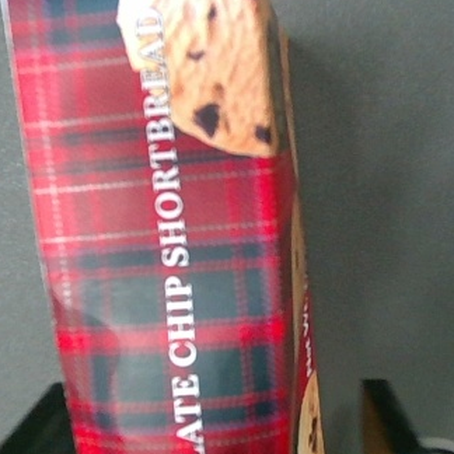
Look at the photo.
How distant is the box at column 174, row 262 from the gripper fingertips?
Around 9 cm, I'd say.
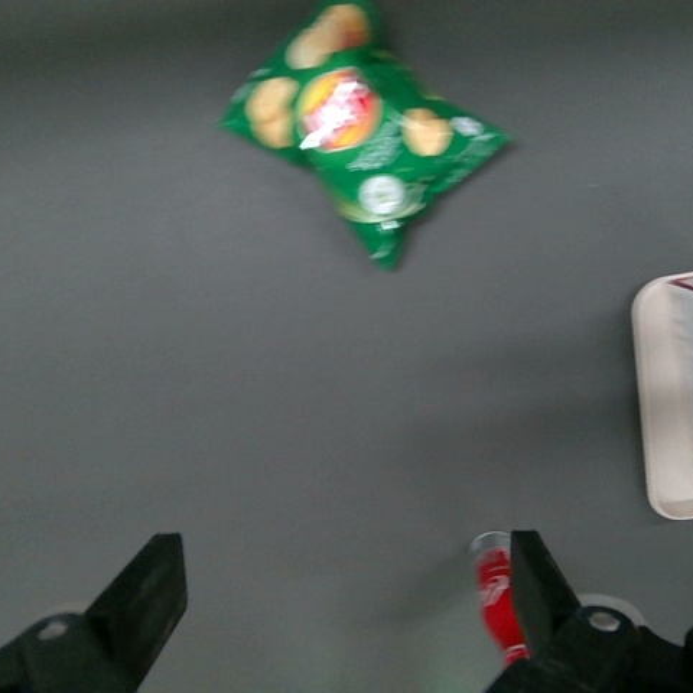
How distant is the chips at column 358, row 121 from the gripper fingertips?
Around 40 cm, I'd say.
